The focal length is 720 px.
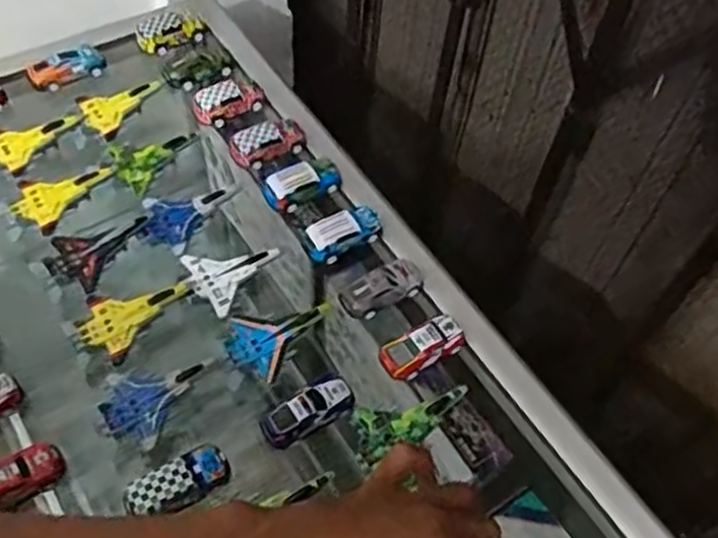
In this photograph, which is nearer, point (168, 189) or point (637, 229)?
point (168, 189)

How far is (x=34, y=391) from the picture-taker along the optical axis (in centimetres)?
100.1

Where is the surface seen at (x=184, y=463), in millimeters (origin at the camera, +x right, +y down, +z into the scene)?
(-108, 120, 443)

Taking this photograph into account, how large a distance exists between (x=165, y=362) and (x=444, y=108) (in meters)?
0.463

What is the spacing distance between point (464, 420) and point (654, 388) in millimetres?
355

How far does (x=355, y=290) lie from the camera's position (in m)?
0.521

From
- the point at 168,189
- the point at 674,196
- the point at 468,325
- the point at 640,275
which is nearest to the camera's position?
the point at 468,325

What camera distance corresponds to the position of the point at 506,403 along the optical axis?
0.537 meters

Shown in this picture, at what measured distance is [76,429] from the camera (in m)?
1.019

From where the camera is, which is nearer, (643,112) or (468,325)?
(468,325)

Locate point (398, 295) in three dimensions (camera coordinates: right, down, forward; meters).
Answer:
(0.030, 0.020, 0.531)

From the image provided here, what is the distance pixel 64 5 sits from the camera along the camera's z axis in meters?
0.750

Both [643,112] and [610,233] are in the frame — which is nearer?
[643,112]

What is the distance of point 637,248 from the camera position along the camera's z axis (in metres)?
0.761

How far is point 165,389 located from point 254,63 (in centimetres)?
35.4

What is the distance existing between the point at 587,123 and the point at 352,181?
8.52 inches

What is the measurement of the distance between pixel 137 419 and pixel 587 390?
0.628 meters

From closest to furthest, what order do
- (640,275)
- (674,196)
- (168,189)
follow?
(168,189)
(674,196)
(640,275)

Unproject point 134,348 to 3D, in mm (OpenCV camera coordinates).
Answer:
(-152, 54, 489)

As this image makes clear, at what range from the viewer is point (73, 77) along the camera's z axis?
0.651m

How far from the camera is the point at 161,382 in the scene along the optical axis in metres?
0.471

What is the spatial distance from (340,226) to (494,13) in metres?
0.292

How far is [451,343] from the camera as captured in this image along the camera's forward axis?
510 millimetres
